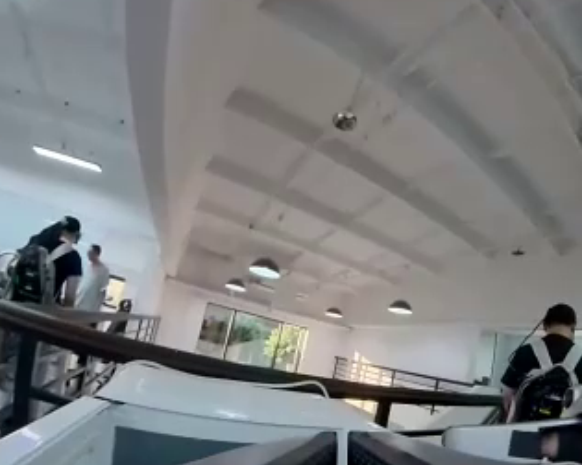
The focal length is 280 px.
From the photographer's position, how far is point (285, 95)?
335.7cm

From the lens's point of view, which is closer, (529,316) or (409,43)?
(409,43)

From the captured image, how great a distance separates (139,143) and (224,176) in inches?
118.90

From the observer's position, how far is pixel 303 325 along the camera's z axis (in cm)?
643.3

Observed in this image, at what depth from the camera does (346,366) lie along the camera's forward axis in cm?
587.2

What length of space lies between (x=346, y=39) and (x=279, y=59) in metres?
0.813

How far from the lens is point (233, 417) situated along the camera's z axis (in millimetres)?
324

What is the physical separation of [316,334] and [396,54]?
5781 millimetres

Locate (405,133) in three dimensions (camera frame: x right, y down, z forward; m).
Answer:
(1.357, -1.265, 3.262)

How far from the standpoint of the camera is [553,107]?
1987mm

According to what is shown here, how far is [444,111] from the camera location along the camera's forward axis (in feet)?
8.746

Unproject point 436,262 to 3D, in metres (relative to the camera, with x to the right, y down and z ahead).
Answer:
(3.429, 0.627, 5.995)

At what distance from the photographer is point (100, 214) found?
5.113m

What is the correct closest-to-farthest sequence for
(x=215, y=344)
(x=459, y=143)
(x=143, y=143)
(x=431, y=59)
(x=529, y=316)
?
(x=143, y=143), (x=431, y=59), (x=459, y=143), (x=529, y=316), (x=215, y=344)

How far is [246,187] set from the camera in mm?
5224

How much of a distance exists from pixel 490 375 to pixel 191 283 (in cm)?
750.0

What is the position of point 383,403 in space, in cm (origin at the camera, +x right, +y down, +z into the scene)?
(40.9, 77.6, 106.4)

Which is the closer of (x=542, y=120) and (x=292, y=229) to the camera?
(x=542, y=120)

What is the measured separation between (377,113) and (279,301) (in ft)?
15.734

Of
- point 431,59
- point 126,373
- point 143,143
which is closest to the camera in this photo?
point 126,373

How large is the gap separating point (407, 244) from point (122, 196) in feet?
19.397

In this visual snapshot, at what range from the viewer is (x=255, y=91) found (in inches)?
134.71

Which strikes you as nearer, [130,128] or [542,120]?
[542,120]
